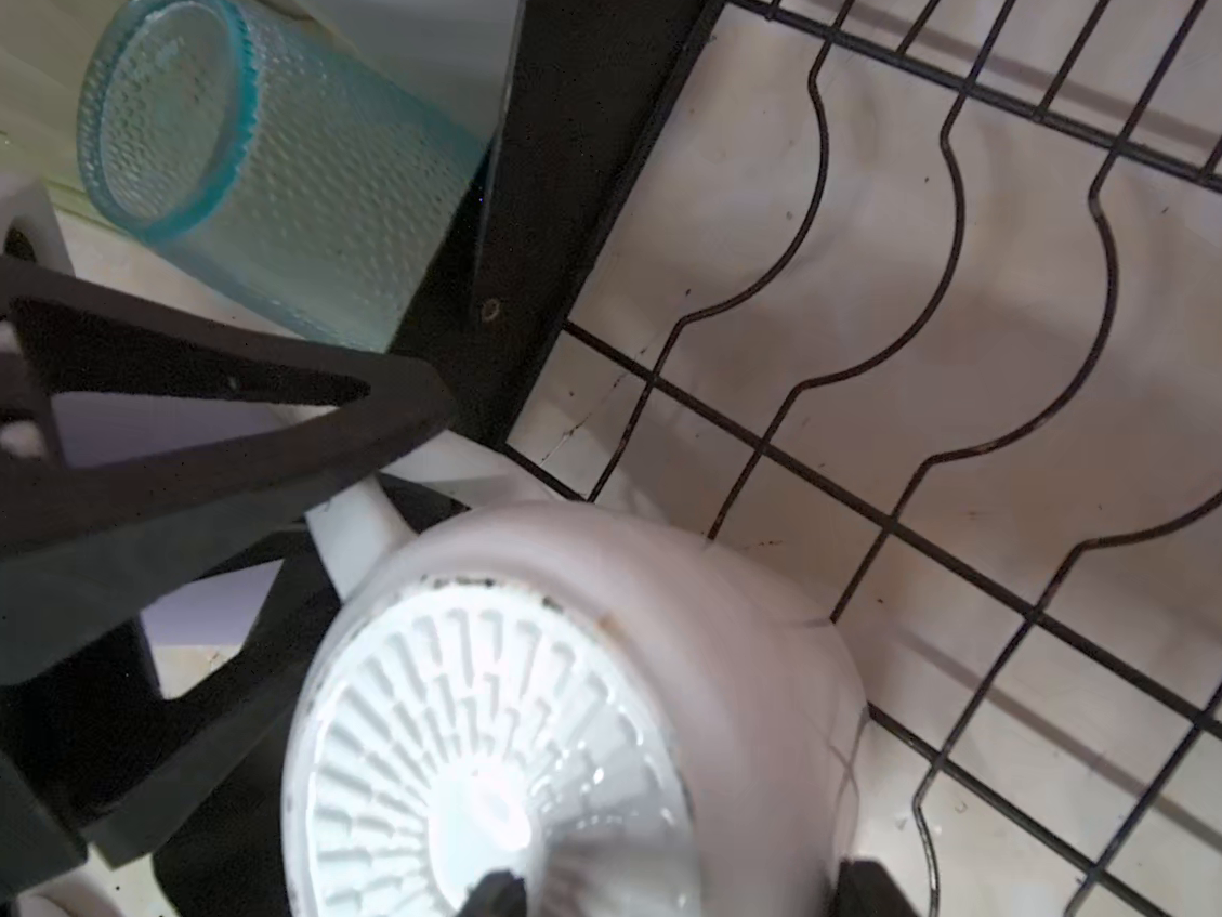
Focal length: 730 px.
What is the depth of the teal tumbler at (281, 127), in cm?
16.3
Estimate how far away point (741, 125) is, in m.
0.186
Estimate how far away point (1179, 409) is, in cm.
14.9
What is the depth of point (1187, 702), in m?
0.147
